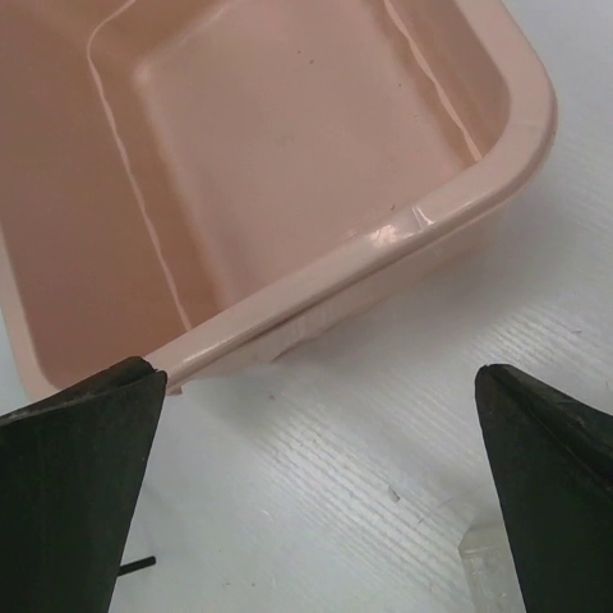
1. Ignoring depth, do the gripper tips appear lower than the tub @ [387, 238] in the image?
Yes.
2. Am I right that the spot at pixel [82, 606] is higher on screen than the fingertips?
No.
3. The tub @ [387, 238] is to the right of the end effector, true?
yes
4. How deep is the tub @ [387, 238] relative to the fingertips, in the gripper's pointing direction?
About 4.0 centimetres, forward only.
